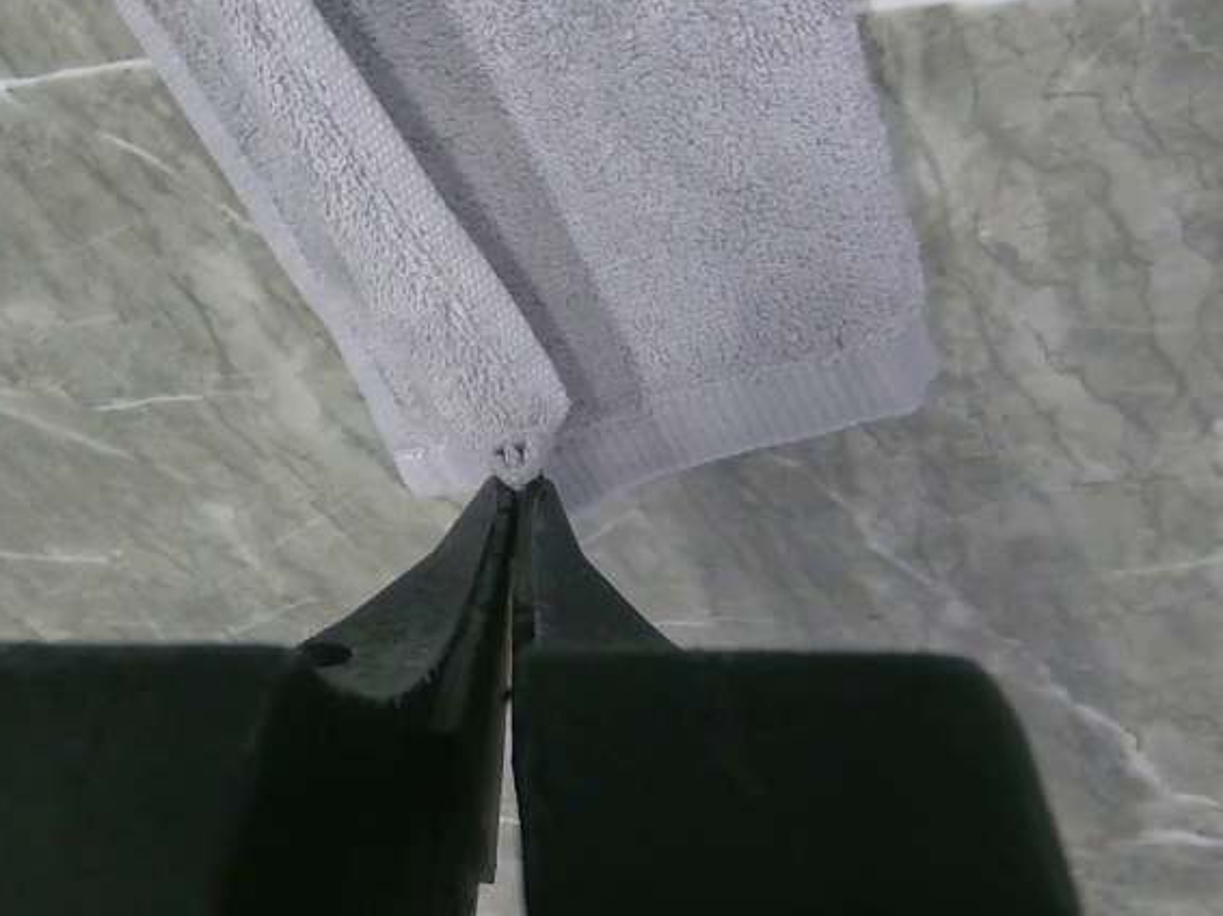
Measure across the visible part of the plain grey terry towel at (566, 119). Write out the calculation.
Physical span ≈ 11.8 cm
Edges: (249, 209), (856, 38)
Apparent span = √((856 - 249)² + (209 - 38)²) = 631 px
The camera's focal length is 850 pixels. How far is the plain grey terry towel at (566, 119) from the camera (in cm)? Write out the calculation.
Depth = focal length × physical span / apparent span = 850 × 11.8 / 631 = 15.9 cm
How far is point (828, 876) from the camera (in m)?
0.03
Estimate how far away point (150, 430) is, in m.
0.21
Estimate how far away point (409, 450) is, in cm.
19.6
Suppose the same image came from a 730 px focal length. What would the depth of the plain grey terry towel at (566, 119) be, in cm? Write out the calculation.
Depth = focal length × physical span / apparent span = 730 × 11.8 / 631 = 13.7 cm
